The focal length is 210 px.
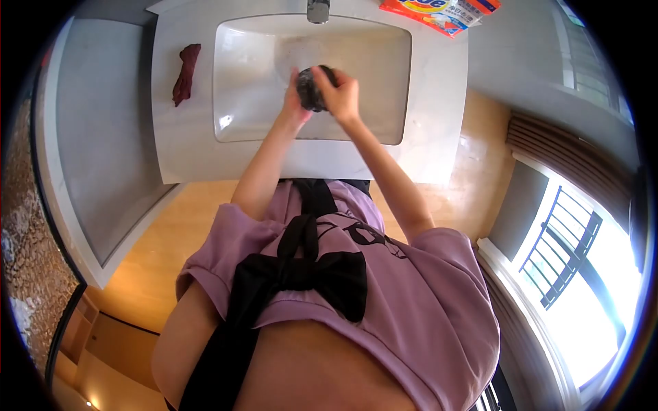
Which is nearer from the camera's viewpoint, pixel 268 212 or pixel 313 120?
pixel 268 212

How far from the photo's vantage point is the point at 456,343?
0.150 meters

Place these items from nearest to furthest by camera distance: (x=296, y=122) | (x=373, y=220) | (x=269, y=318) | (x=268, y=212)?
(x=269, y=318) < (x=296, y=122) < (x=268, y=212) < (x=373, y=220)

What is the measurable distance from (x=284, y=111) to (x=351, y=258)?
0.299 metres

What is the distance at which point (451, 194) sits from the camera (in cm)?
146.3

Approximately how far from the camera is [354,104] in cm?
31.4

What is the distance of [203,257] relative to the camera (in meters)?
0.204

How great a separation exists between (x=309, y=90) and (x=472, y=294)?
410mm

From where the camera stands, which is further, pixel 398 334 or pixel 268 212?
pixel 268 212

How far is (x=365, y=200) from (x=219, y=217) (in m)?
0.337

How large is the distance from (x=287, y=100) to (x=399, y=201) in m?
0.278

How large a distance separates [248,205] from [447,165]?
50.8 centimetres

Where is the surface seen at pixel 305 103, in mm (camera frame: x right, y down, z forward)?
(-34, -222, 363)

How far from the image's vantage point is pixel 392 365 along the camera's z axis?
136mm

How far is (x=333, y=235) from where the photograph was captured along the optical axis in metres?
0.251

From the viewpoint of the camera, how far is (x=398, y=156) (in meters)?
0.472

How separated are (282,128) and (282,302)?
0.298m

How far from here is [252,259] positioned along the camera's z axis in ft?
0.592

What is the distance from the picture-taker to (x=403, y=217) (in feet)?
1.157

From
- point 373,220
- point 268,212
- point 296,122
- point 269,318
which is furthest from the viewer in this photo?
point 373,220

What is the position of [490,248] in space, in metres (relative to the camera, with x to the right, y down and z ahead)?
(1.707, 0.301, 1.638)

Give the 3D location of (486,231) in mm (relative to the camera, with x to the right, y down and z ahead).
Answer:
(1706, 135, 1722)
